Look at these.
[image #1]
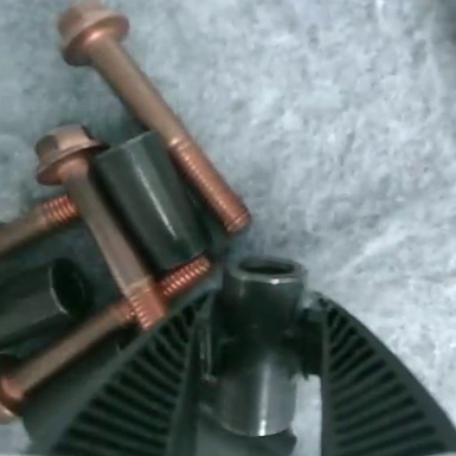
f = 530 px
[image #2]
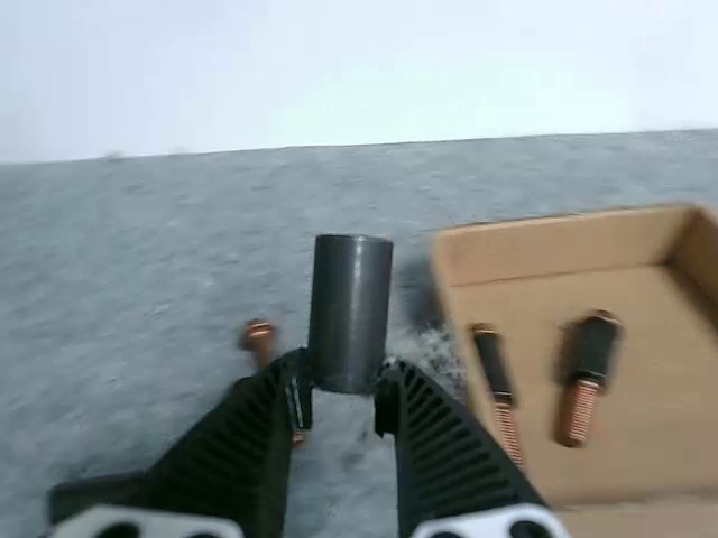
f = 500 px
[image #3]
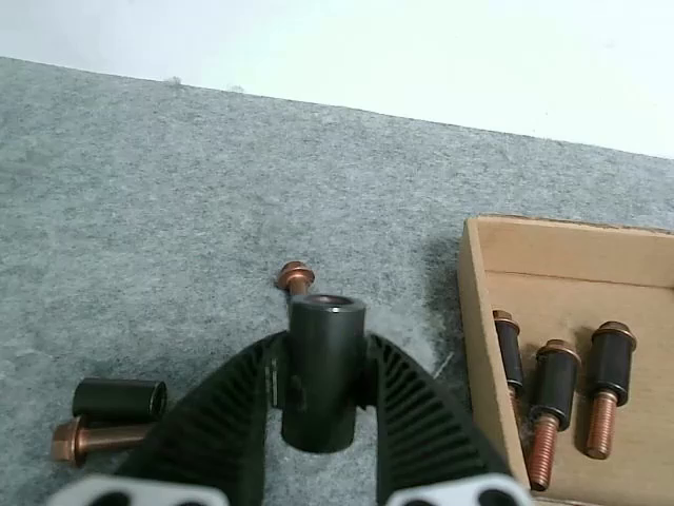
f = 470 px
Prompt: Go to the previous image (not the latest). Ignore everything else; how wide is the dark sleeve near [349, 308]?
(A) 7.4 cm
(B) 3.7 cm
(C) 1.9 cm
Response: C

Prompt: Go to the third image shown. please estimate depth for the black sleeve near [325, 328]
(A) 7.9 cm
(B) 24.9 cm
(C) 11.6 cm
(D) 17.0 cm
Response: C

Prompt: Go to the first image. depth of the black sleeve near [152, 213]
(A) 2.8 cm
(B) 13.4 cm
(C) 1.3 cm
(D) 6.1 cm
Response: B

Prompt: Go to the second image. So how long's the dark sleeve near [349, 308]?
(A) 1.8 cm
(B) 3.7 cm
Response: B

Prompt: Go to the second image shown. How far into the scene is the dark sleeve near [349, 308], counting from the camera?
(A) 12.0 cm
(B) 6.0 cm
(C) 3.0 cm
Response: A

